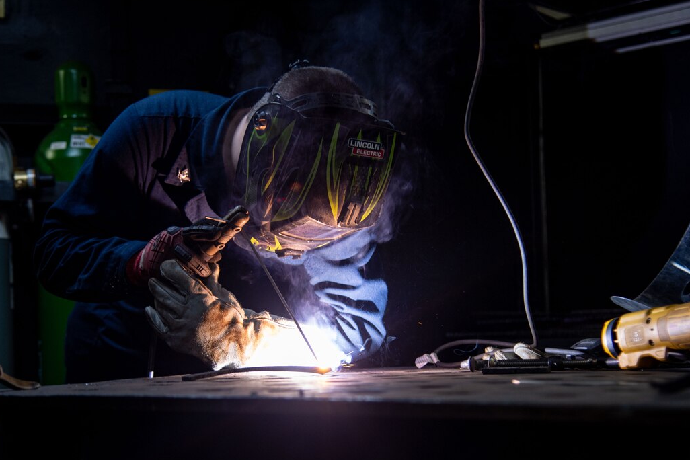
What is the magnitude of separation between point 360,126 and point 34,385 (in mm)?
857

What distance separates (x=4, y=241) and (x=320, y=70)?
4.14ft

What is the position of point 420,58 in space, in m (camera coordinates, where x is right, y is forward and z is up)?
(0.27, 2.16, 0.60)

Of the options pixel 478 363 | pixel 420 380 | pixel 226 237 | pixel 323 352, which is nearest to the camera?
pixel 420 380

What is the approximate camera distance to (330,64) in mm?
2257

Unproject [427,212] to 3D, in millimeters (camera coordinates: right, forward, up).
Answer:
(288, 2143, 62)

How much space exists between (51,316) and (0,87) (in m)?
1.04

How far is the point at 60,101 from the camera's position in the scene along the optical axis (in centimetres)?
241

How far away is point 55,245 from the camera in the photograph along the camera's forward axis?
1.67 m

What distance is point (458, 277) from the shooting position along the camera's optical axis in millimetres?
2193

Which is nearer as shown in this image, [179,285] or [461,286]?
[179,285]

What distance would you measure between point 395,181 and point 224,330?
87cm

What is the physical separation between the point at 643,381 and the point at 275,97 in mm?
1035

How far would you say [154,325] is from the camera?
1.57 meters

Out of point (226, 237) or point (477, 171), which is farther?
point (477, 171)

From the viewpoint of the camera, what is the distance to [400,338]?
211cm

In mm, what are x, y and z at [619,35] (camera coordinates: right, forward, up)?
(918, 2053, 650)

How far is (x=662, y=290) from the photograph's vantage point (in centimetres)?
146

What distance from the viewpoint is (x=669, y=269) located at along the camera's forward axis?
4.85 feet

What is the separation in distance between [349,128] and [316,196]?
0.59ft

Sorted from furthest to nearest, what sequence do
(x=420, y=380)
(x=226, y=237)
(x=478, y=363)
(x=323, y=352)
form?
(x=323, y=352) → (x=226, y=237) → (x=478, y=363) → (x=420, y=380)

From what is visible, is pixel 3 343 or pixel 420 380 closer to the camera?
pixel 420 380

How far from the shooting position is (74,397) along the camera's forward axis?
2.59 feet
